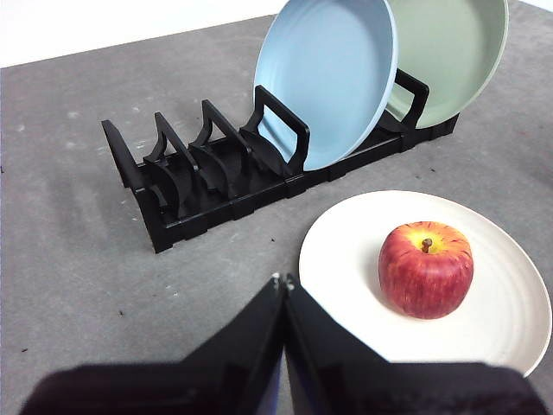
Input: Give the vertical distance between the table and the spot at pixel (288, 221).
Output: 0.000m.
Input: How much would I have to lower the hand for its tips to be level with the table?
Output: 0.182m.
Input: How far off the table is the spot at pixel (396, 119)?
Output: 0.026m.
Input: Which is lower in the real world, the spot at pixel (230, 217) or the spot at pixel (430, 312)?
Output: The spot at pixel (230, 217).
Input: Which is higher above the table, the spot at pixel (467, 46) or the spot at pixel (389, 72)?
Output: The spot at pixel (389, 72).
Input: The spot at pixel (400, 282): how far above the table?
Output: 0.053m.
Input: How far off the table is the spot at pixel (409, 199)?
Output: 0.020m.
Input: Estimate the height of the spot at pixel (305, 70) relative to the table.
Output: 0.086m.
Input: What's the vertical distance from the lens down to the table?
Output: 0.295m.
